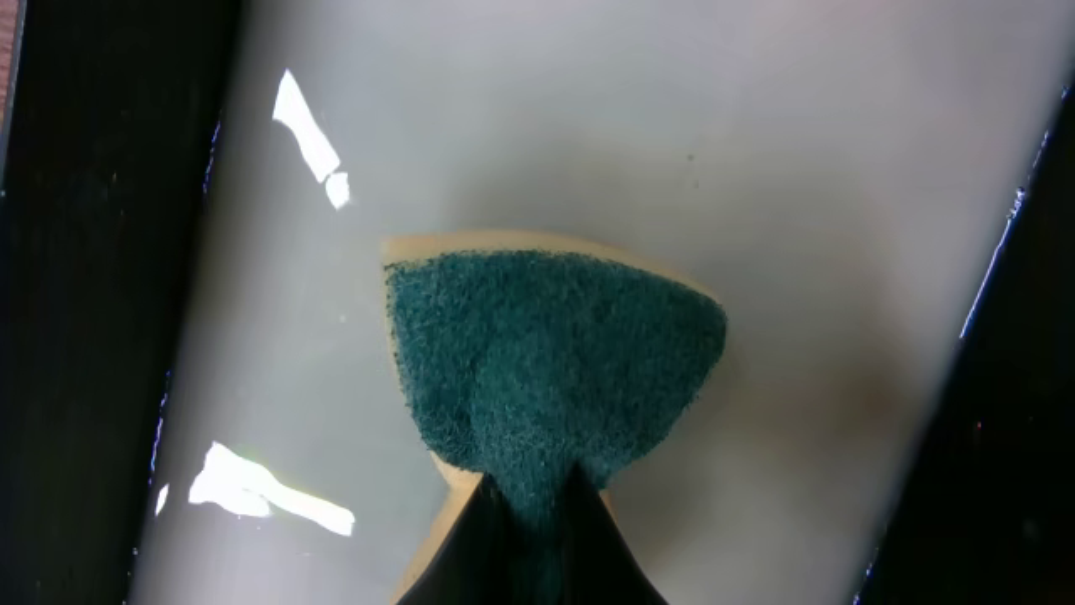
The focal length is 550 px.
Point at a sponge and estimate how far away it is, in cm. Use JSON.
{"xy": [558, 343], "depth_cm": 9.3}
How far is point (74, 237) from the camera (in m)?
0.087
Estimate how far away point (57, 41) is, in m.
0.076
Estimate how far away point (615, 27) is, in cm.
11.3
